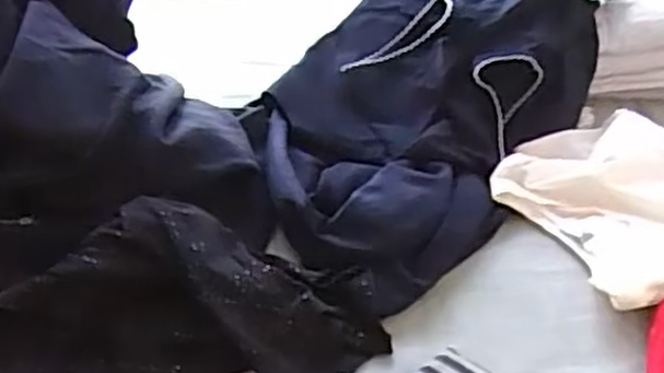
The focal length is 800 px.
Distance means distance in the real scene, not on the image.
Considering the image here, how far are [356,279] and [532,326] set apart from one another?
0.519 ft

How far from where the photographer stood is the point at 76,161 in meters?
0.758

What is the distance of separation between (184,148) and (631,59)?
0.579 metres

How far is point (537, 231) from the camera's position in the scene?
82.5cm

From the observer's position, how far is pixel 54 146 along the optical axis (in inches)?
29.84

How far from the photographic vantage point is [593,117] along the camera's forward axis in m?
0.983

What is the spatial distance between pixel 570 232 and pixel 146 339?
0.431 metres

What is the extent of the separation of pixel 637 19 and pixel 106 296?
0.729 metres

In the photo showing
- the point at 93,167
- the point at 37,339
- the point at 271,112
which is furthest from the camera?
the point at 271,112

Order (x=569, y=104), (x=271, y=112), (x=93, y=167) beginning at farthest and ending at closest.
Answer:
(x=569, y=104) → (x=271, y=112) → (x=93, y=167)

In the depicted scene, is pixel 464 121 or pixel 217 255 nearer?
pixel 217 255

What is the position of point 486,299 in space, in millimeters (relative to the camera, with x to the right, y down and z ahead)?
(139, 103, 747)

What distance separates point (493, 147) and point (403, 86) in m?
0.127

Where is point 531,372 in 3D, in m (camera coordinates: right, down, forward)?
(0.162, 0.154, 0.677)

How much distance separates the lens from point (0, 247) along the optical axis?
29.15 inches

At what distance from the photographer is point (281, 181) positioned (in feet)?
2.558

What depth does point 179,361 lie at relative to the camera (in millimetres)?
656

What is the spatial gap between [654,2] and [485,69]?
0.940 ft

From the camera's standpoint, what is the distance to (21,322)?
66.3 centimetres

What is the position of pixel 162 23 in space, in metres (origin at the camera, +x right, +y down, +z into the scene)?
(-0.302, -0.288, 1.396)

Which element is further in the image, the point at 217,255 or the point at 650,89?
the point at 650,89

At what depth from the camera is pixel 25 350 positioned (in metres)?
0.658
